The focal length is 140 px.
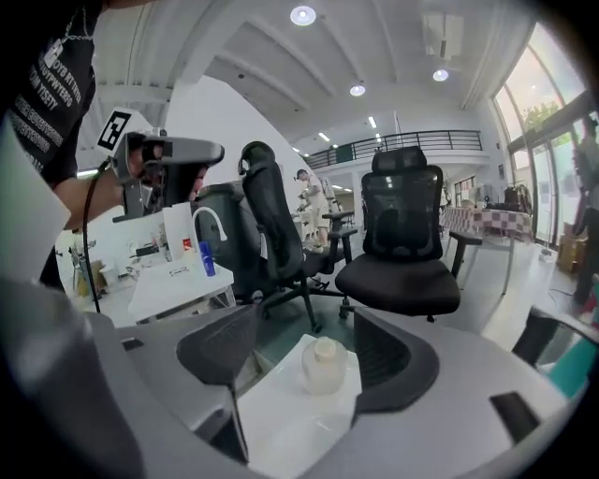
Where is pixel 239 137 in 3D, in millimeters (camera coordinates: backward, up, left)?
(-2281, 1940, 1188)

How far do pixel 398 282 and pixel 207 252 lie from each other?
2.963 feet

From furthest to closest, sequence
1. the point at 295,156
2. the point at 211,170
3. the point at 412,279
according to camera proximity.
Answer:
the point at 295,156
the point at 211,170
the point at 412,279

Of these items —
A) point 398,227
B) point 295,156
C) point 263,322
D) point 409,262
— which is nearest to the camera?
point 409,262

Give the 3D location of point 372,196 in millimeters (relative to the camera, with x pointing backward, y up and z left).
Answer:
(-886, 280, -489)

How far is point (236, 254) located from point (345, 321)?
965mm

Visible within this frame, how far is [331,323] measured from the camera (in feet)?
2.939

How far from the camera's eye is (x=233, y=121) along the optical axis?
2.130 metres

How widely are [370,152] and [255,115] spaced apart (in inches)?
196.67

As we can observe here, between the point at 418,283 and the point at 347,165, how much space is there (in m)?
6.391

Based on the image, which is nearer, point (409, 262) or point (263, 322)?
point (409, 262)

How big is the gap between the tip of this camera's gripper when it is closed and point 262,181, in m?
0.700

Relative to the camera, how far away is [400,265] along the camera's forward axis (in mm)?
679

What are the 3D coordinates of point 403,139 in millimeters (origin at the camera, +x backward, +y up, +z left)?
(-4302, 4001, -4215)

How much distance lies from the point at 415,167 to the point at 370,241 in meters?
0.566

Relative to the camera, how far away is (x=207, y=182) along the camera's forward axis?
1.829 metres

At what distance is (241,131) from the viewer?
7.563 feet

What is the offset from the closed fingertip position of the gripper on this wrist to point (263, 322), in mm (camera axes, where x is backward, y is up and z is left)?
(-835, -576, 268)

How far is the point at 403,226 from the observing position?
763 mm

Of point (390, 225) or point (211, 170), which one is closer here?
point (390, 225)

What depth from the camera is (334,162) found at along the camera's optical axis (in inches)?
239.65

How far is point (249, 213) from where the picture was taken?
1.102m

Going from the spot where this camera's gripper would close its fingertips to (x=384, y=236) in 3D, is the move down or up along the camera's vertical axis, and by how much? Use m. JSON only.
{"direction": "up", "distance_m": 0.064}

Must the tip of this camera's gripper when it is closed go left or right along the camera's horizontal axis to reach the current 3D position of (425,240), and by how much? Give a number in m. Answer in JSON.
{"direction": "right", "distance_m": 0.749}

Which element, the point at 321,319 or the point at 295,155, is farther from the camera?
the point at 295,155

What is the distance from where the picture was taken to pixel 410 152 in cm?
68.1

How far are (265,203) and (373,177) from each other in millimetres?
747
